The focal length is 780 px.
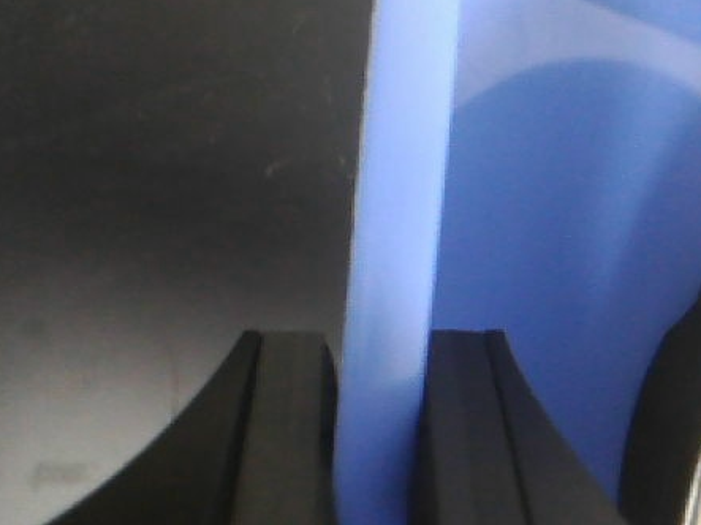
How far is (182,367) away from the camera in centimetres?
33.5

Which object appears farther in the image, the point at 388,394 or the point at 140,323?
the point at 140,323

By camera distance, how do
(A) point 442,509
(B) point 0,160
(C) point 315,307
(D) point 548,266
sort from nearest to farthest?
(A) point 442,509 < (D) point 548,266 < (B) point 0,160 < (C) point 315,307

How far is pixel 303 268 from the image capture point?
36.6 cm

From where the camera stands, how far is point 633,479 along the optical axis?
0.501 feet

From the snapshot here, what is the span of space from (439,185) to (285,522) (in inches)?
1.61

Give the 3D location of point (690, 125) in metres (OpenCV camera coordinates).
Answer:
(0.080, -0.032, 0.181)

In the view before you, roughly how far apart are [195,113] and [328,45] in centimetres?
7.6

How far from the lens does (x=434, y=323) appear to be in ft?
0.594

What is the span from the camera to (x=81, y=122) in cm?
31.3

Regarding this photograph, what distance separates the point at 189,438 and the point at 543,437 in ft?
0.121

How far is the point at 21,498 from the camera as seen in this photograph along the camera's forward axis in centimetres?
30.4

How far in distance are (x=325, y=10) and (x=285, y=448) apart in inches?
12.57

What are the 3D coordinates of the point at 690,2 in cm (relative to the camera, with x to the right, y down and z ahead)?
(8.1, -6.2, 18.1)

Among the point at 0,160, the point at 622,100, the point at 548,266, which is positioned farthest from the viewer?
the point at 0,160

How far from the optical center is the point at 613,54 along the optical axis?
185mm

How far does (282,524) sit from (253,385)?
0.074 feet

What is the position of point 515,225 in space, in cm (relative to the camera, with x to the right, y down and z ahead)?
(4.2, -0.9, 19.9)

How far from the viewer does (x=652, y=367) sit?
0.627 ft

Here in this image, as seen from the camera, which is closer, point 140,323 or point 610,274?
point 610,274

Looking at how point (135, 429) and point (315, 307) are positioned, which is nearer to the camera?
point (135, 429)

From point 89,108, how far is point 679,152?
0.229 meters

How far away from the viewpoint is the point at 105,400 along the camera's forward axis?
319 millimetres
